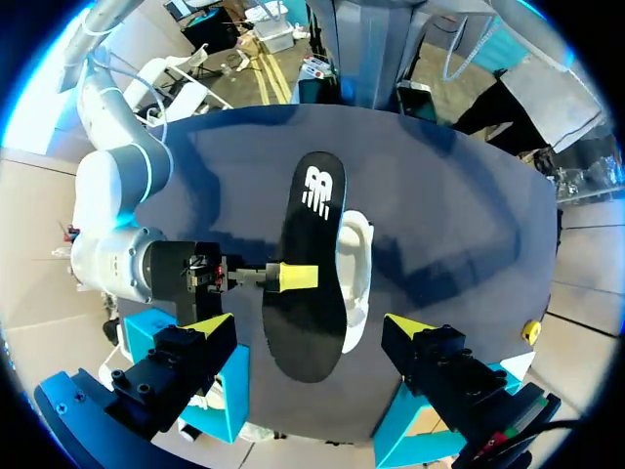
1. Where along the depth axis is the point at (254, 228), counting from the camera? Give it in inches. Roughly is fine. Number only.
18
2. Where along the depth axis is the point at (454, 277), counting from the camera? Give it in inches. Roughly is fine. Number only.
16
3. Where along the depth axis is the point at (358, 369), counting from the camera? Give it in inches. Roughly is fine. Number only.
17
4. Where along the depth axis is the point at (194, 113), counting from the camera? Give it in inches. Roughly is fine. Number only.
54
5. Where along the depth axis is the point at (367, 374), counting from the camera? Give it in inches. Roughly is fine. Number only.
16
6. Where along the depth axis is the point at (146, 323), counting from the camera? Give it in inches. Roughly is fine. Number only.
16
